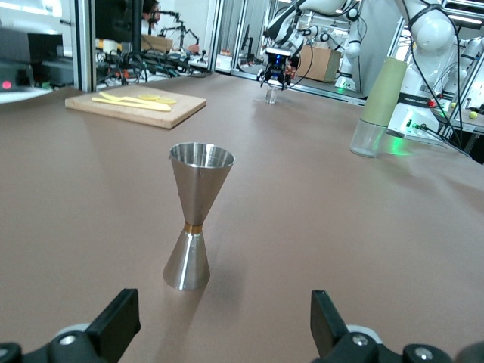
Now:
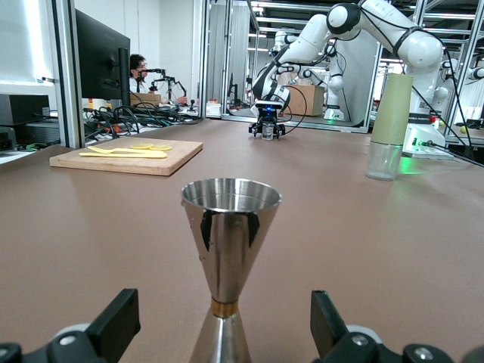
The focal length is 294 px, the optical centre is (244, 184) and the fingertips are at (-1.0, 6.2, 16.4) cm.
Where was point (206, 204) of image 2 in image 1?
[185, 160]
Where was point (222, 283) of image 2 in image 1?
[192, 212]
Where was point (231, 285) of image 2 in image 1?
[197, 214]
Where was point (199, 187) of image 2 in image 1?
[182, 148]
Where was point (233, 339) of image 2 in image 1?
[196, 249]
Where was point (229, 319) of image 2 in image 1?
[195, 236]
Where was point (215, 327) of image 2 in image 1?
[185, 239]
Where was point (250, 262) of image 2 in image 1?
[211, 202]
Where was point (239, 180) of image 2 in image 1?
[210, 145]
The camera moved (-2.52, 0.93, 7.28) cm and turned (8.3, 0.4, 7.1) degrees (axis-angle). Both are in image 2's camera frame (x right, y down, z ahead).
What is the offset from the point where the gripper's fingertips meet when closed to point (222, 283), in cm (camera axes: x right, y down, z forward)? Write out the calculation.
Same point in image 1: (192, 212)
Lens distortion: small
Corrected for the turn = (192, 212) rotated by (-8.3, -0.4, -7.1) degrees = (195, 262)
Disparity in x = 195 - 222 = -27 px
Pixels from centre = 195 - 244 = -49 px
Depth = (focal length * move right - pixels from centre * move ahead) / disparity = (294 * (-2.52) - (-49) * 7.28) / (-27) = (-740.88 - (-356.72)) / (-27) = -384.16 / (-27) = 14.2 cm
Right of the camera = (x - centre x) * depth / focal length = (222 - 244) * 14.2 / 294 = -1.1 cm
Down from the camera = (y - centre y) * depth / focal length = (283 - 184) * 14.2 / 294 = 4.8 cm
Offset = (right, down, depth) - fingertips = (-1.1, 4.8, 14.2) - (-1.0, 6.2, 16.4) = (-0.1, -1.4, -2.2) cm
Is that point where the fingertips would close? maybe
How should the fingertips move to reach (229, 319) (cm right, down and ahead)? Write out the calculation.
Same point in image 1: (195, 236)
Lens distortion: small
Corrected for the turn = (195, 236) rotated by (-8.3, -0.4, -7.1) degrees = (201, 288)
Disparity in y = 288 - 319 = -31 px
Pixels from centre = 288 - 184 = 104 px
Depth = (focal length * move down - pixels from centre * move ahead) / disparity = (294 * 0.93 - 104 * 7.28) / (-31) = (273.42 - 757.12) / (-31) = -483.7 / (-31) = 15.6 cm
Right of the camera = (x - centre x) * depth / focal length = (229 - 244) * 15.6 / 294 = -0.8 cm
Down from the camera = (y - centre y) * depth / focal length = (319 - 184) * 15.6 / 294 = 7.2 cm
Offset = (right, down, depth) - fingertips = (-0.8, 7.2, 15.6) - (-1.0, 6.2, 16.4) = (0.2, 1.0, -0.8) cm
Is that point where the fingertips would close? yes
